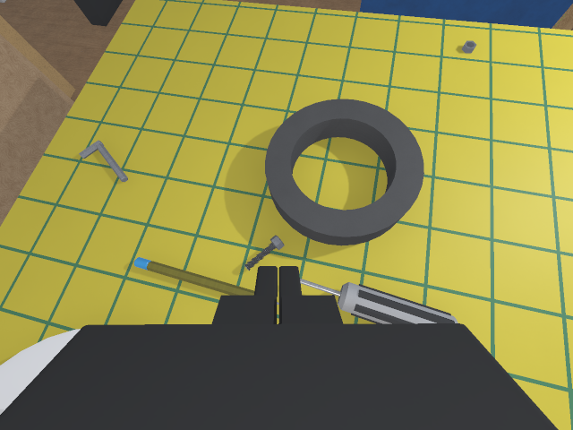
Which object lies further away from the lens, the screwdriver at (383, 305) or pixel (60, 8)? Pixel (60, 8).
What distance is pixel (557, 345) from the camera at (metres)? About 0.174 metres.
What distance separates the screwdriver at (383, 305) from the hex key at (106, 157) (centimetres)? About 25.1 centimetres.
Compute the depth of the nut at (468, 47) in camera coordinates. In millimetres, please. About 254 millimetres.
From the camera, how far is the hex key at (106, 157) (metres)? About 0.241 metres.
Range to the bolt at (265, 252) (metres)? About 0.200 metres.
